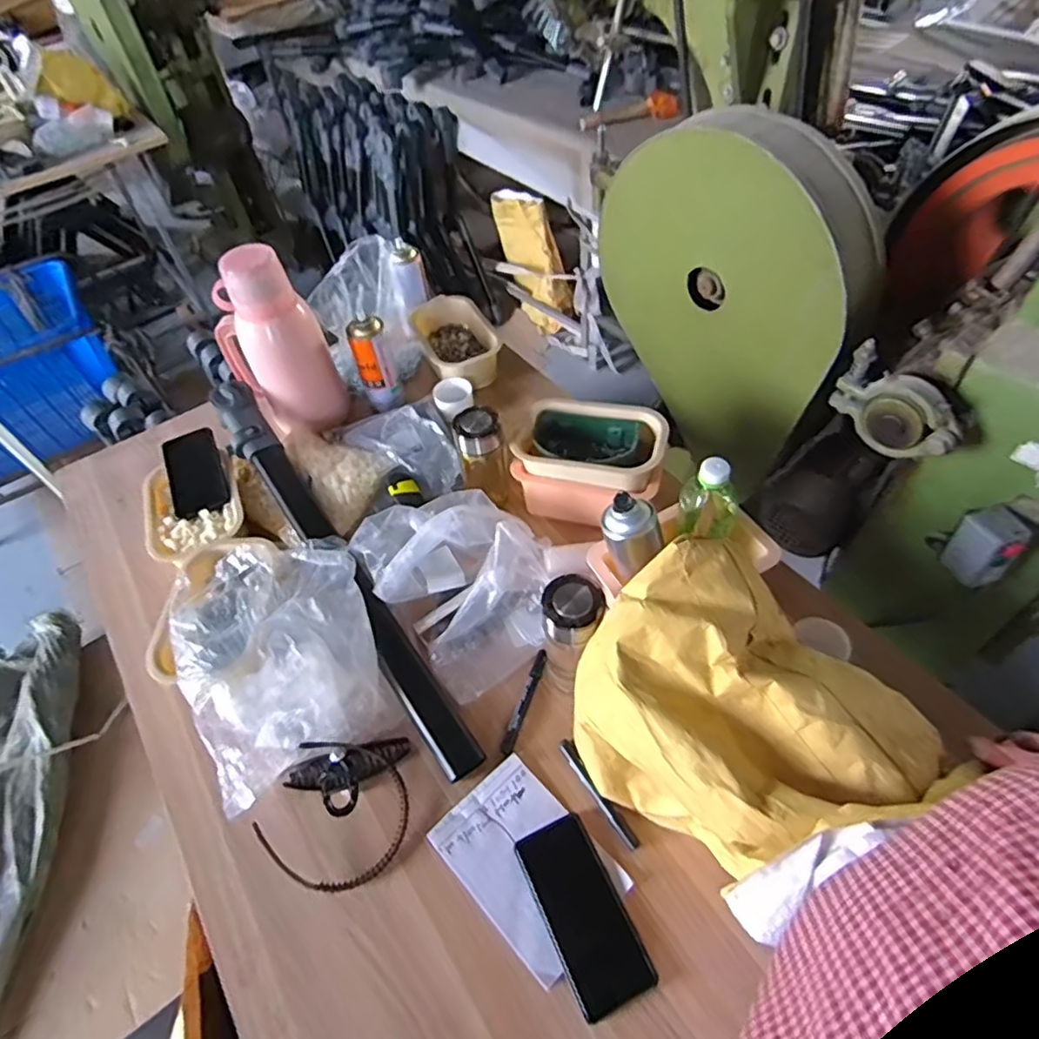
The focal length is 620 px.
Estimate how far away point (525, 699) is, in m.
0.738
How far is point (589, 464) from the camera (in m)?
0.827
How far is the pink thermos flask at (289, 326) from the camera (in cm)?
98.6
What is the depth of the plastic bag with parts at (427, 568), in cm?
81.1
